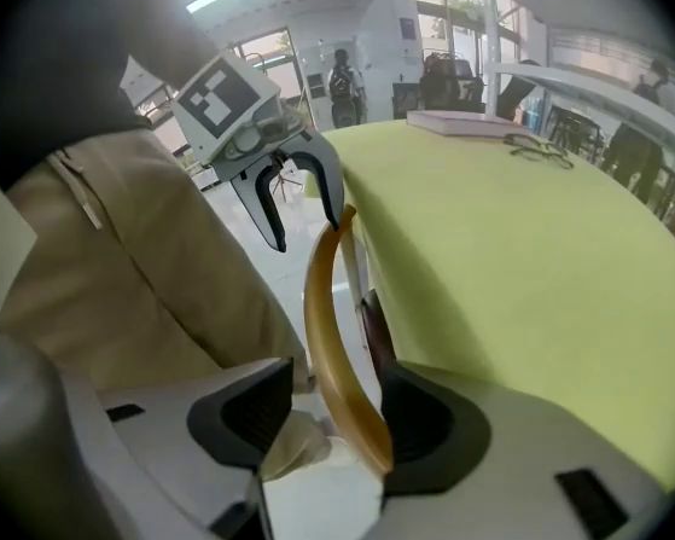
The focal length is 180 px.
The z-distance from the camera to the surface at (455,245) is 0.108 m.
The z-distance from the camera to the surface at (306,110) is 2.854 m.
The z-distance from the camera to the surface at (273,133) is 0.150 m.
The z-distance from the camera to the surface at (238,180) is 0.174 m.
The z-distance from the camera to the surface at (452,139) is 0.239 m.
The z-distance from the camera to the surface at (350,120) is 2.713 m.
